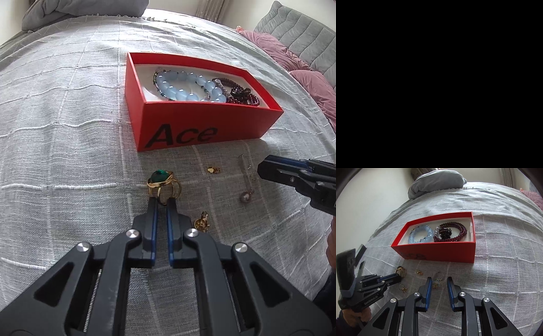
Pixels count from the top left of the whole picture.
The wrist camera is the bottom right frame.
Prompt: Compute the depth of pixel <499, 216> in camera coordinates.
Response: 16.2 cm.

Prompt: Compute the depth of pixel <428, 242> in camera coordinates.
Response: 15.1 cm.

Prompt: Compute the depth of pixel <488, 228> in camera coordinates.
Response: 16.8 cm.

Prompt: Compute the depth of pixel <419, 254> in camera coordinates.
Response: 15.8 cm.

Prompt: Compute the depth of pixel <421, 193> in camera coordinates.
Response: 56.6 cm.

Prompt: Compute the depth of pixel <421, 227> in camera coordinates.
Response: 18.3 cm.

